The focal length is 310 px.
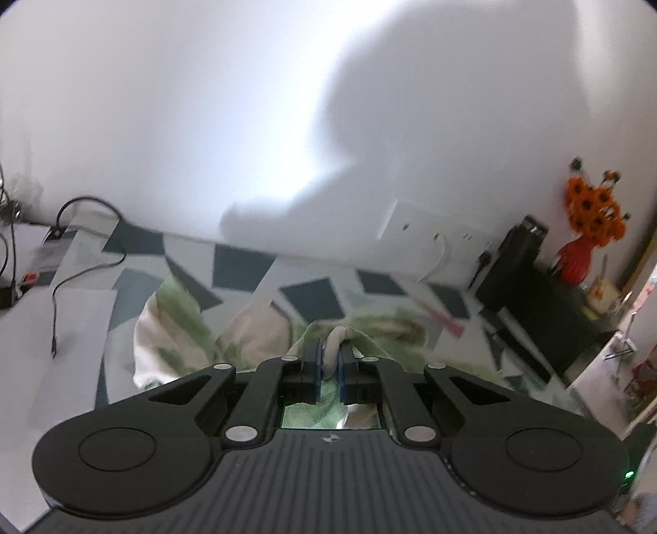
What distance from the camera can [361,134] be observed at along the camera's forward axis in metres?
0.483

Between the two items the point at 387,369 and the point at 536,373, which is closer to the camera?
the point at 387,369

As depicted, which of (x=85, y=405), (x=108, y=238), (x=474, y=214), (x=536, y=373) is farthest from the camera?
(x=474, y=214)

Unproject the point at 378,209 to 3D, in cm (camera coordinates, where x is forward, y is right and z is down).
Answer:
(57.2, 9.4, -11.5)

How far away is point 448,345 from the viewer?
51.4 cm

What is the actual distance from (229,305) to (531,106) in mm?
722

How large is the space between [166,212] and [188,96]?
20.2 centimetres

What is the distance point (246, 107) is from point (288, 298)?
0.307 metres

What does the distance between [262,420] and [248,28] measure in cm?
48.8

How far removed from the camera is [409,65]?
1.377ft

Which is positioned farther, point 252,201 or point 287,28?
point 252,201

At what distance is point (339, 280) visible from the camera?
1.873ft

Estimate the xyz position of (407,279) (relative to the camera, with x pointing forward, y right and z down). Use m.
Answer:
(0.671, 0.176, 0.022)

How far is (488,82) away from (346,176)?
350mm

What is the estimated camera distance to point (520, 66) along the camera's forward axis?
434 millimetres

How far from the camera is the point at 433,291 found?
667 mm

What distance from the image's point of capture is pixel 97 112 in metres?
0.337

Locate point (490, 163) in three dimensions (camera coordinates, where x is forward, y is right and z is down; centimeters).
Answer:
(56.7, 35.0, -23.0)

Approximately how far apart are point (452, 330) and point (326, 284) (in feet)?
0.871

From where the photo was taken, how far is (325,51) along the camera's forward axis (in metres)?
0.384

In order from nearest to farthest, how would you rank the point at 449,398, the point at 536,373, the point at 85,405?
the point at 449,398 < the point at 85,405 < the point at 536,373

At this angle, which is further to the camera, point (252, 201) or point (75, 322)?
point (252, 201)

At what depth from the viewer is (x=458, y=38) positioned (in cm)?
39.5
